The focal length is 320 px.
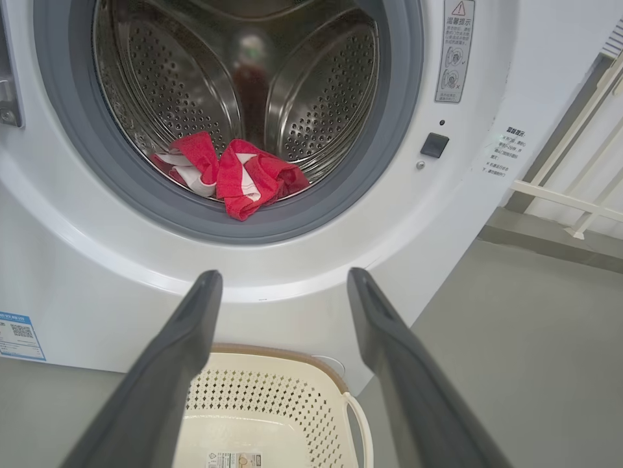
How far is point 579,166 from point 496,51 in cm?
126.0

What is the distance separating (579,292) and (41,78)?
1.381 metres

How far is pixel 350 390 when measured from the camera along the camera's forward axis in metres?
0.523

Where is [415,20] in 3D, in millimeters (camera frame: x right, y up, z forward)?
(79, 163, 241)

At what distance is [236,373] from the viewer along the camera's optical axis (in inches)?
17.15

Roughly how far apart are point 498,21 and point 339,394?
42.4 cm

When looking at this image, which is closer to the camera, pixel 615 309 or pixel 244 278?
pixel 244 278

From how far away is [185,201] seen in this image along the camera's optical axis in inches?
13.16

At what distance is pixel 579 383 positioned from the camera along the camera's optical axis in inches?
28.70

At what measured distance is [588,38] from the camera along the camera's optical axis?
0.250 m

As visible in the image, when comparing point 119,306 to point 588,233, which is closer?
point 119,306

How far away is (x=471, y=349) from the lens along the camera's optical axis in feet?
2.345

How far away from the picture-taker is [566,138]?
1149mm

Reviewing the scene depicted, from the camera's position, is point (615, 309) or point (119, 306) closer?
point (119, 306)

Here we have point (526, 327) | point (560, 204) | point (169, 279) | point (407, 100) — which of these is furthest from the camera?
point (560, 204)

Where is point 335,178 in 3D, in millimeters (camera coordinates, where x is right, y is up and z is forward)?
(25, 58, 334)

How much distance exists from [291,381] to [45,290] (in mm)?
333

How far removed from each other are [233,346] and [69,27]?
37.8 cm

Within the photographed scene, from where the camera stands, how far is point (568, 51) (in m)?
0.254

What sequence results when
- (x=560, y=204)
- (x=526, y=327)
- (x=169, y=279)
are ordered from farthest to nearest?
(x=560, y=204), (x=526, y=327), (x=169, y=279)

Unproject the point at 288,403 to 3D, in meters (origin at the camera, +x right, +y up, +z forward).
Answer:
(-0.035, -0.256, 0.477)

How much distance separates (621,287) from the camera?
3.819 feet

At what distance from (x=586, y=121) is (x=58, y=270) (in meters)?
1.515
